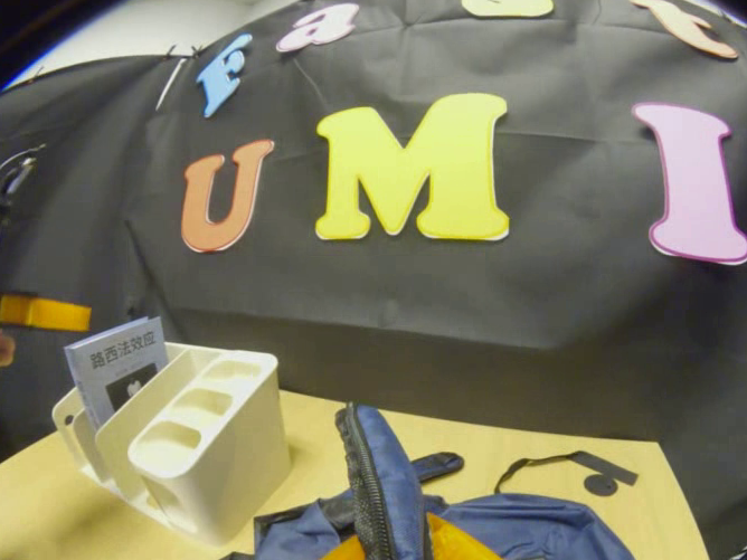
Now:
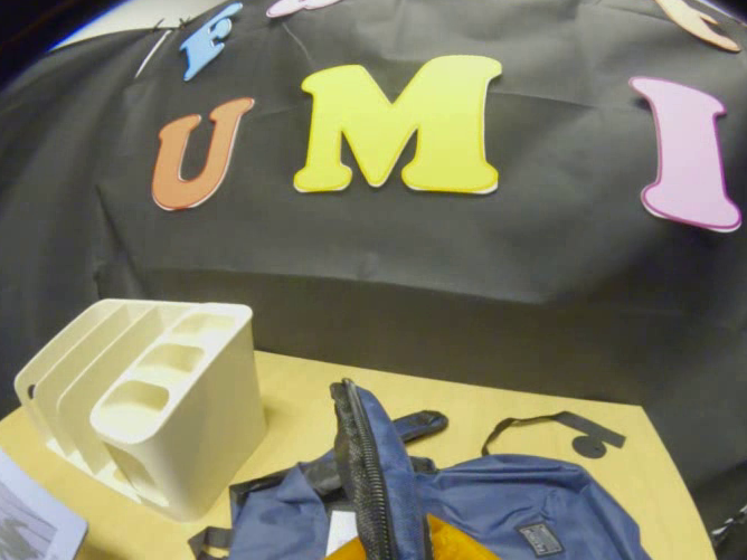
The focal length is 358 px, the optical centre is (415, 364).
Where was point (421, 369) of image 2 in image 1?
[440, 412]
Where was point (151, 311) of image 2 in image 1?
[184, 355]
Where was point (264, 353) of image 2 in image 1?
[290, 395]
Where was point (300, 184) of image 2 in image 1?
[321, 232]
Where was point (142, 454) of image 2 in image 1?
[175, 486]
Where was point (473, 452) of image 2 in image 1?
[485, 490]
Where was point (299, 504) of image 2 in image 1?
[316, 535]
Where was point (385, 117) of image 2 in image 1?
[398, 163]
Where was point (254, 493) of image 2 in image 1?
[276, 524]
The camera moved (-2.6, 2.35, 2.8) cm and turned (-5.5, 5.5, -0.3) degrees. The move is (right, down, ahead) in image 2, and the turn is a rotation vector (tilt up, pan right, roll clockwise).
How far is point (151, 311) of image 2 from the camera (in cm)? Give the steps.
Same point in image 1: (184, 355)
Lens distortion: too large to triangulate
Depth by eye ≈ 43.3 cm
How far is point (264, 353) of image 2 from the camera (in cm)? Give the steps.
Same point in image 1: (290, 395)
Lens distortion: too large to triangulate
Depth by eye ≈ 72.1 cm
